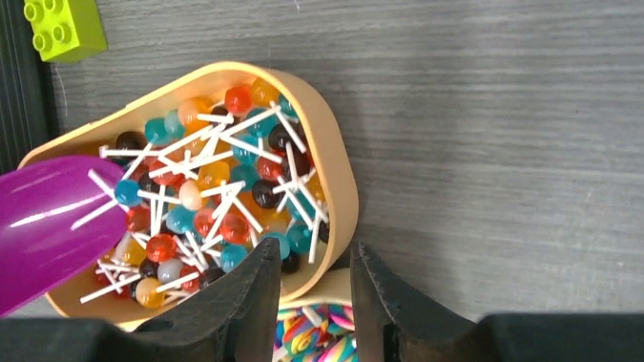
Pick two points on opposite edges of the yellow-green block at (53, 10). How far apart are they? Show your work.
Physical span ≈ 3.7 cm
Edges: (25, 18), (93, 0)
Span in the image = √((93 - 25)² + (18 - 0)²) = 70 px
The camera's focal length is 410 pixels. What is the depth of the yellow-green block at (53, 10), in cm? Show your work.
Depth = focal length × physical span / span in the image = 410 × 3.7 / 70 = 21.7 cm
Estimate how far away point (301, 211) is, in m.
0.183
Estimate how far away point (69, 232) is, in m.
0.206
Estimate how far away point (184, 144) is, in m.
0.200
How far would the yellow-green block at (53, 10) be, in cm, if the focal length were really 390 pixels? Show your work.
Depth = focal length × physical span / span in the image = 390 × 3.7 / 70 = 20.6 cm
